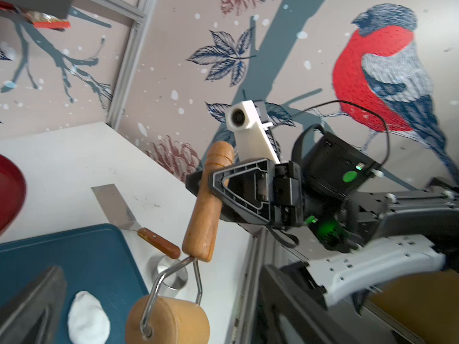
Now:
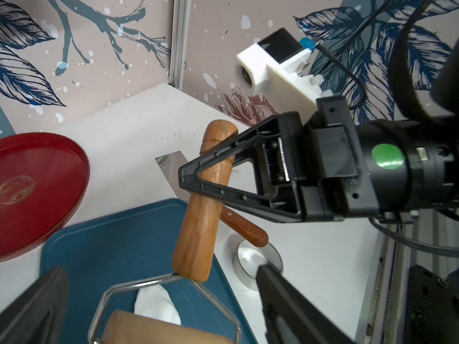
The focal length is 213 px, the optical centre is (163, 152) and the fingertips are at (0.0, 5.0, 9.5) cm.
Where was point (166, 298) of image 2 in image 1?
[98, 306]
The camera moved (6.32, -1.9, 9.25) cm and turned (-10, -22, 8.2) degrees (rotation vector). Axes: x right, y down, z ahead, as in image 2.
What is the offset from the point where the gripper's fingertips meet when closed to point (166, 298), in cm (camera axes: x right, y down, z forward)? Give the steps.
Same point in image 1: (98, 306)
Lens distortion: small
Without the rotation = (98, 306) rotated by (10, 22, -8.2) degrees = (201, 254)
Disparity in y = 254 − 298 = -44 px
Pixels from centre = 254 − 152 = 102 px
Depth = (focal length × move down − pixels from centre × move ahead) / disparity = (213 × (-1.9) − 102 × 9.25) / (-44) = (-404.7 − 943.5) / (-44) = -1348.2 / (-44) = 30.6 cm
Right of the camera ≈ 0.5 cm
Down from the camera ≈ 19.6 cm
Offset = (right, down, depth) − fingertips = (0.5, 19.6, 30.6) − (0.0, 5.0, 9.5) = (0.5, 14.6, 21.1) cm
Would closing now pinch that exact spot? no
